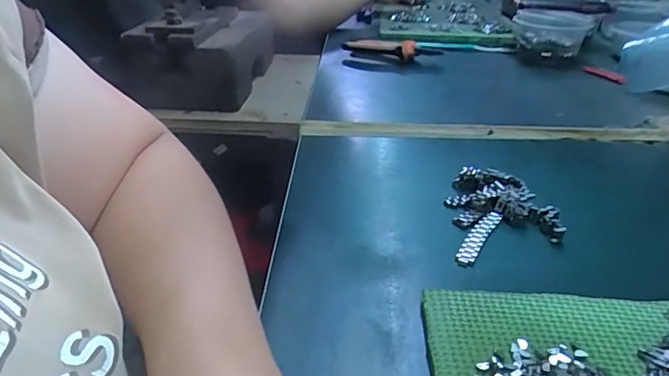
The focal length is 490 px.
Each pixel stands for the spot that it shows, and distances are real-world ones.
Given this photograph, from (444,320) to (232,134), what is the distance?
1.305ft

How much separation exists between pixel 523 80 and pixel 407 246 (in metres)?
0.508

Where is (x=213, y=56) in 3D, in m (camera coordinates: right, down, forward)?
(-0.143, -0.157, 0.576)

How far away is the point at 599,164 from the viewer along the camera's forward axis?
0.485 metres

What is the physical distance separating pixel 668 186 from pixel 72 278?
0.484 m

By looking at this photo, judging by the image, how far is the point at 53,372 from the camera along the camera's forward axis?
0.478 ft

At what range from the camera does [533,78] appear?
759 mm

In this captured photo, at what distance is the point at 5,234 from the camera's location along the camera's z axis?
176 millimetres

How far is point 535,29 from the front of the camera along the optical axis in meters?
0.826

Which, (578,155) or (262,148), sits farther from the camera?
(262,148)

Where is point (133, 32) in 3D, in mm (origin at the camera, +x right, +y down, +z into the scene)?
(-245, -189, 590)

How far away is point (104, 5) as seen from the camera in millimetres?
620

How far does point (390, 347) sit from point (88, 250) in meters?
0.165

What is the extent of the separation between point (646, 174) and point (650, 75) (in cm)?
26.3

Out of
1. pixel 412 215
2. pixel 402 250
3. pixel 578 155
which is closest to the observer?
pixel 402 250

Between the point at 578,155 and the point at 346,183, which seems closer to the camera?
the point at 346,183

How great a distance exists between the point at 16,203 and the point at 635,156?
0.538m

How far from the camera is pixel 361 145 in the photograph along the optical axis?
514 millimetres

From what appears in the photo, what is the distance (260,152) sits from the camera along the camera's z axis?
58.4cm

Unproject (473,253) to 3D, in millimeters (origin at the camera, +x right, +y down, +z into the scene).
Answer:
(99, 47, 347)

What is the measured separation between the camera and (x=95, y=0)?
619 mm

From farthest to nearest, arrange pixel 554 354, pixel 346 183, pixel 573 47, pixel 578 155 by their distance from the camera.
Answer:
pixel 573 47
pixel 578 155
pixel 346 183
pixel 554 354

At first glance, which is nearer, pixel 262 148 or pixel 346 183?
pixel 346 183
